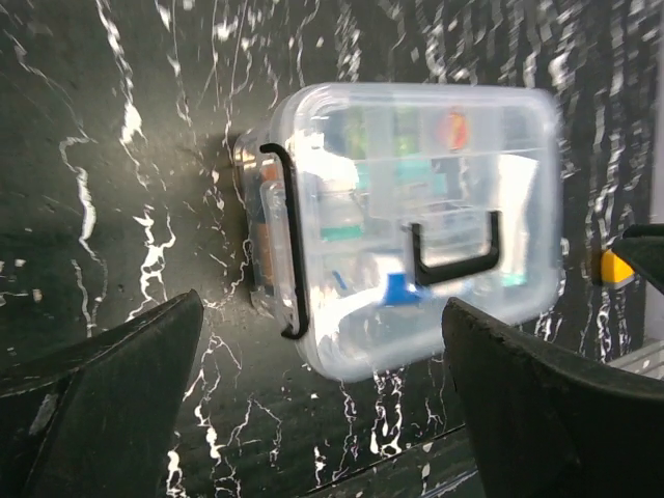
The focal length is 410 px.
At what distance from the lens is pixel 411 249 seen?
0.804ft

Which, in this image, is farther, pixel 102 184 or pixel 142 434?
pixel 102 184

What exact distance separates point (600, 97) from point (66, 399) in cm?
65.5

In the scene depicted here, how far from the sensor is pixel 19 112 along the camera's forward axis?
256 mm

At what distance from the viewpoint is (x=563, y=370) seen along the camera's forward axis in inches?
3.07

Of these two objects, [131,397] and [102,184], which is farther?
[102,184]

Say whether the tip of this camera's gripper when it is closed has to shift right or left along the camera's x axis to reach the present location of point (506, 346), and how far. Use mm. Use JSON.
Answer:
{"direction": "right", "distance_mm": 44}

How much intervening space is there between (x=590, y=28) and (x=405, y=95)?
1.440ft

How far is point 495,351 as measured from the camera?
0.329 ft

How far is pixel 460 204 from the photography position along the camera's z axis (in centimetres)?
26.2

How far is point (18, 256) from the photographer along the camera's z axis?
0.866ft

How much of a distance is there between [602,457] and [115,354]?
93 millimetres

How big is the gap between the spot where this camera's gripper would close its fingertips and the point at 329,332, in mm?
84

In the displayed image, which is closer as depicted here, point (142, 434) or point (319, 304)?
point (142, 434)

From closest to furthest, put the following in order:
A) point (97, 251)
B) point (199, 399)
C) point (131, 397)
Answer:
point (131, 397)
point (97, 251)
point (199, 399)

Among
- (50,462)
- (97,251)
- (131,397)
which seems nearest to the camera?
(50,462)

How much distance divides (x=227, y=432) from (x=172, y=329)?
26.2cm

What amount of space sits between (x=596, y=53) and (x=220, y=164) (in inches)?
20.02

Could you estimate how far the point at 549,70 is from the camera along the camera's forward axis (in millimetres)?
478

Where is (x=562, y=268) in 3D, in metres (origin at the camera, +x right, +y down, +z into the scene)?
(0.315, 0.022, 0.533)

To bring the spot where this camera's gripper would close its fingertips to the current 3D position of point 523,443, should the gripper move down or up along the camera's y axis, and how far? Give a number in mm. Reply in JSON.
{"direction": "down", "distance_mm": 22}

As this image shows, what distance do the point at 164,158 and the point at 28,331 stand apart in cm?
15.0

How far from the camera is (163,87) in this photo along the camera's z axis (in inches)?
11.49

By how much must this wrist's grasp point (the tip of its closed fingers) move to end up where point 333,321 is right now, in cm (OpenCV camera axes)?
(0.7, 2.0, 8.0)

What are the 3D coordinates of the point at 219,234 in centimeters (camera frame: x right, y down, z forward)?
(-8.3, -1.3, 32.3)

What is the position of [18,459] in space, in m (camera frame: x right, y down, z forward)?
(-0.048, 0.032, 0.063)

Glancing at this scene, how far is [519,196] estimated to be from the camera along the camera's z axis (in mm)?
287
